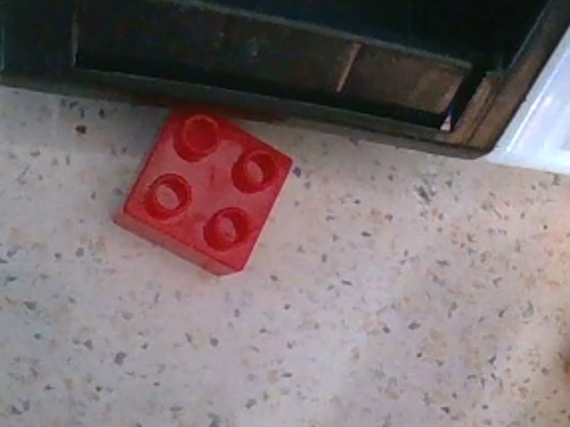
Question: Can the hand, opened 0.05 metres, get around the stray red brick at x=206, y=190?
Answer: yes

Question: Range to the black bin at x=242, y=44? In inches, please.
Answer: The black bin at x=242, y=44 is at a depth of 7 inches.

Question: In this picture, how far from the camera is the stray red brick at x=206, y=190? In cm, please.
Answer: Along the camera's viewing axis, the stray red brick at x=206, y=190 is 19 centimetres out.

